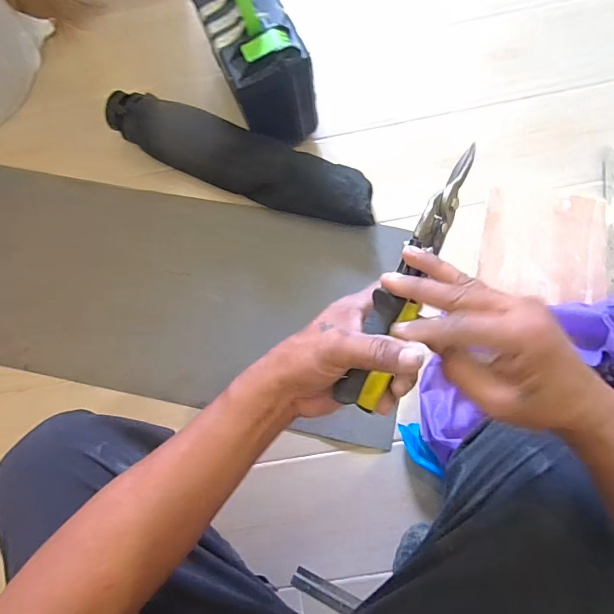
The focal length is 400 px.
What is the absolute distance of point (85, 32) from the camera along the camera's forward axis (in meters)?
0.903

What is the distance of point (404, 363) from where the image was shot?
28.1 cm

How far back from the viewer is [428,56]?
3.020 feet

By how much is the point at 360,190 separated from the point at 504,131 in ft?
1.087

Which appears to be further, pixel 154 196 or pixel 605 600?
pixel 154 196

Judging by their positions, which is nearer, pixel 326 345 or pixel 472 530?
pixel 326 345

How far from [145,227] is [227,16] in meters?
0.390

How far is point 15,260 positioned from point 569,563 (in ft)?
3.220

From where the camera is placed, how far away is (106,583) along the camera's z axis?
271 mm

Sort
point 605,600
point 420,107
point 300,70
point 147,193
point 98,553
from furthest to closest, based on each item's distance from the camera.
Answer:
point 420,107
point 147,193
point 300,70
point 605,600
point 98,553

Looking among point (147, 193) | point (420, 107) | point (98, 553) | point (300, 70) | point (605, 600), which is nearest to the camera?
point (98, 553)

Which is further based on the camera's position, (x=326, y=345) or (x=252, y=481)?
(x=252, y=481)

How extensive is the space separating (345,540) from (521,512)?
422 mm

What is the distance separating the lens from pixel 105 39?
895mm

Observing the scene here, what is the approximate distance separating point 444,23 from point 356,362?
0.972m

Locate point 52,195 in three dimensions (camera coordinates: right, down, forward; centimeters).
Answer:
(-51.3, -22.4, 81.4)

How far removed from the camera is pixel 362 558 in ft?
2.233

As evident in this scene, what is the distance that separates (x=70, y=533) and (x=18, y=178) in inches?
31.55

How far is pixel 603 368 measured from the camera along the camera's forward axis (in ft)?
2.197

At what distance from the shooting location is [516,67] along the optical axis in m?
0.869

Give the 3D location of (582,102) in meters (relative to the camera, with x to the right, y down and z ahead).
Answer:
(0.529, -0.394, 0.778)

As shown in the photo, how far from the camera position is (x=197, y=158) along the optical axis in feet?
2.502

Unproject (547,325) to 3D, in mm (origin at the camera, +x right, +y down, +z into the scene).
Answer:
(156, 12, 263)
